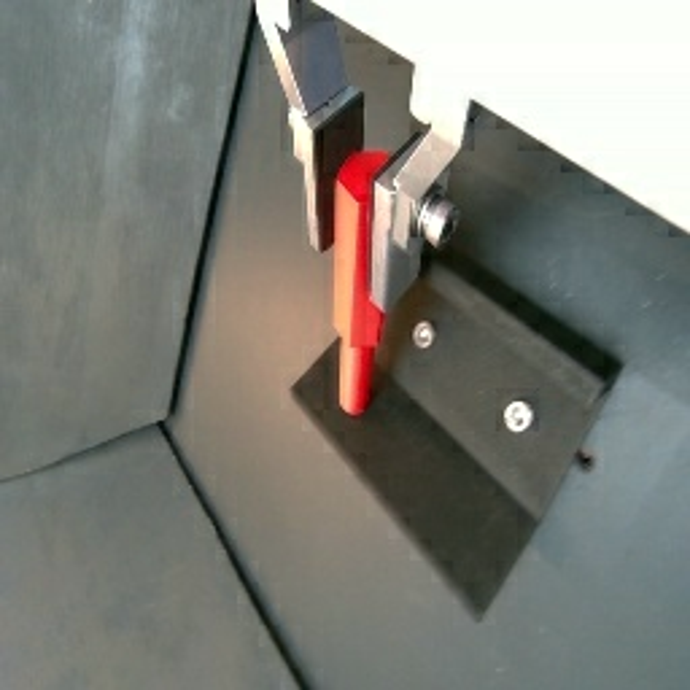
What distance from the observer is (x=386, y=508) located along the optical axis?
0.188 m

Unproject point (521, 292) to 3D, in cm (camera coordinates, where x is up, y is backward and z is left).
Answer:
(1.7, -18.1, -7.9)

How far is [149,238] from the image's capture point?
0.324m

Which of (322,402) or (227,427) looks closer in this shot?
(322,402)

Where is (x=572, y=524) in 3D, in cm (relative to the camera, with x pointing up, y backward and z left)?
(-5.6, -17.2, -9.7)

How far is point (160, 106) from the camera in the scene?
295 millimetres

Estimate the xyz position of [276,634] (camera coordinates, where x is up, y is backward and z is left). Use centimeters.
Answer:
(-15.6, -30.0, 4.4)

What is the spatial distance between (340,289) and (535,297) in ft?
0.278

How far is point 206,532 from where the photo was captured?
0.336m

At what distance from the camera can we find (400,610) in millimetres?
229

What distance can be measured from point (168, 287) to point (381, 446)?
0.219m

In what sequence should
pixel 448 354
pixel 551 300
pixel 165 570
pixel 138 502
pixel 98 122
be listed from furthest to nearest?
pixel 138 502, pixel 165 570, pixel 98 122, pixel 448 354, pixel 551 300

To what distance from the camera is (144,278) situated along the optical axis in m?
0.334

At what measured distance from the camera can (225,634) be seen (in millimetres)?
298

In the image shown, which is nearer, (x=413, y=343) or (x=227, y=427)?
(x=413, y=343)

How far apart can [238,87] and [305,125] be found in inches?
8.06

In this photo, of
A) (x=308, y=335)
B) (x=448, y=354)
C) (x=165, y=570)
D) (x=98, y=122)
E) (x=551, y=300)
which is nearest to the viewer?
(x=551, y=300)

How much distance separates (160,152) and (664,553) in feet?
1.096

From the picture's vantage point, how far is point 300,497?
27.7 centimetres

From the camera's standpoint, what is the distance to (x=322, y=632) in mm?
270

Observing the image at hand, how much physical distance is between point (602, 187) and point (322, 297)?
0.491ft

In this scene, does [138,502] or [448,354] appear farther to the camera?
[138,502]

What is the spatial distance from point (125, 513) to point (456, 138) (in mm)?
362
